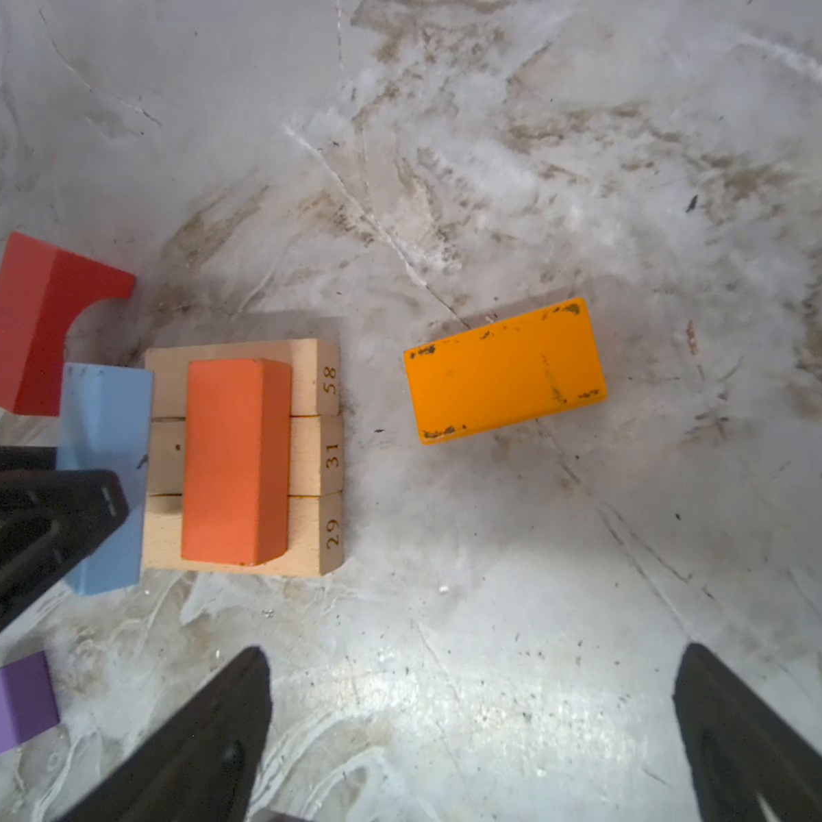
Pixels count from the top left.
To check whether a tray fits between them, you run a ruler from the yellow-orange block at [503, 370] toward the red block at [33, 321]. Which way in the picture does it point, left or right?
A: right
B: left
B
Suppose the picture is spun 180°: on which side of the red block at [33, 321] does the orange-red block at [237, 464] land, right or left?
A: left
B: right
A
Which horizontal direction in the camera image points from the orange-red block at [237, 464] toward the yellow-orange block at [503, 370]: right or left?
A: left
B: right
B
